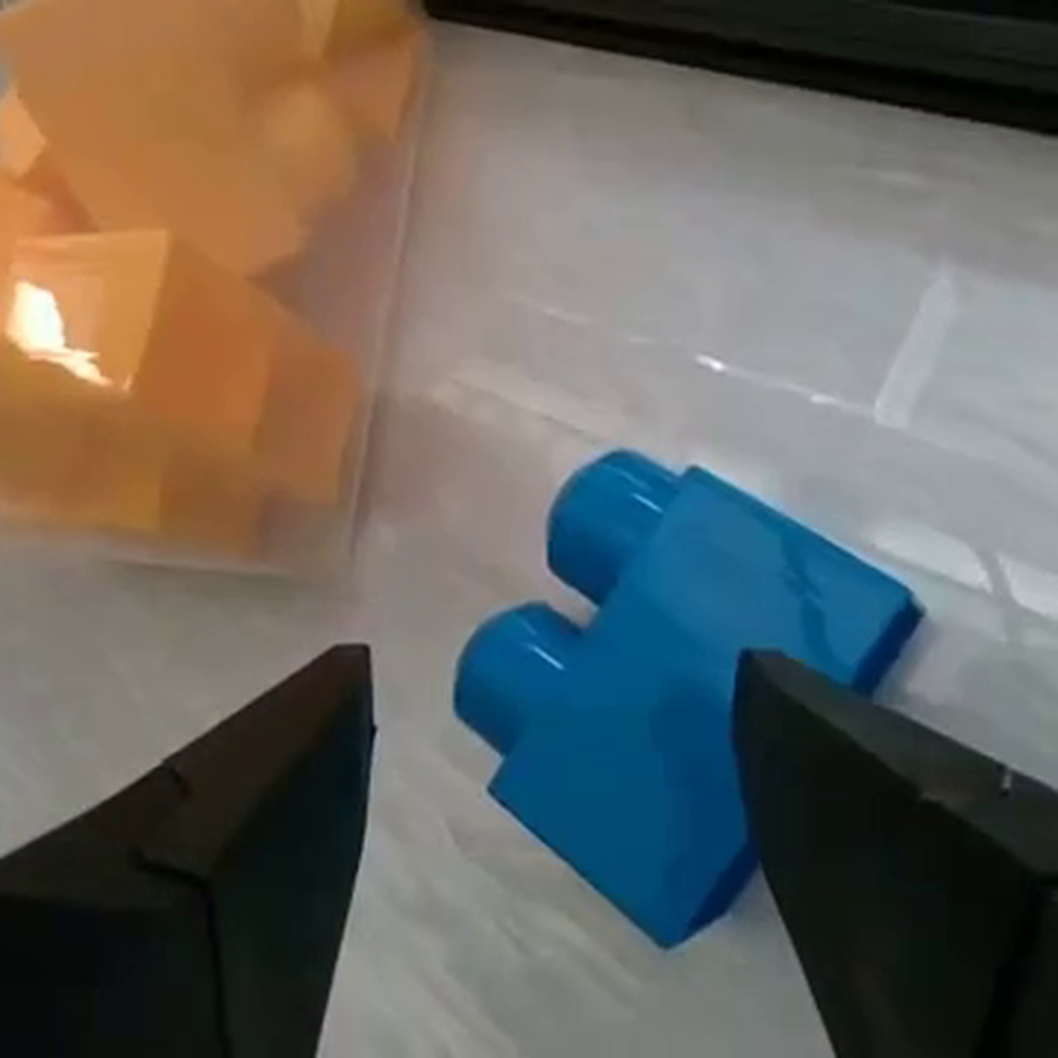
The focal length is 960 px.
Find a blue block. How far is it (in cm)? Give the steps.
Pixel: (598, 703)
Endpoints: (548, 844), (771, 509)
Apparent size = √((771 − 548)² + (844 − 509)²) = 402 px
True size ≈ 6.4 cm
Distance from the camera = focal length × true size / apparent size = 960 × 6.4 / 402 = 15.3 cm
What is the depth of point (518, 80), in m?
0.222
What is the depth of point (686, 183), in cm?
19.6
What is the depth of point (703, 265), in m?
0.191
